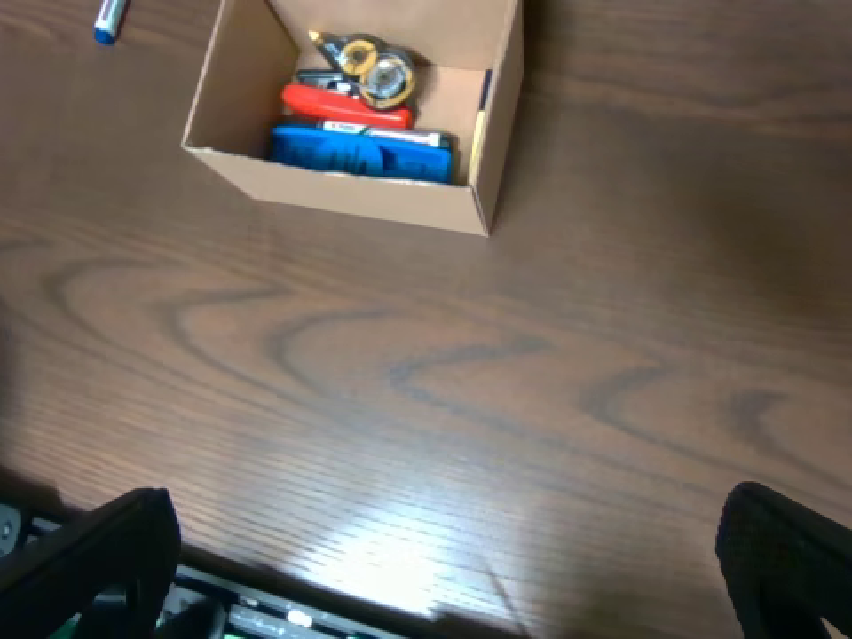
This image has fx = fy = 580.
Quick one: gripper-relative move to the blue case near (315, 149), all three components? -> 0.097 m to the left; 0.007 m up; 0.368 m forward.
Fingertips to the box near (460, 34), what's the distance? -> 0.392 m.
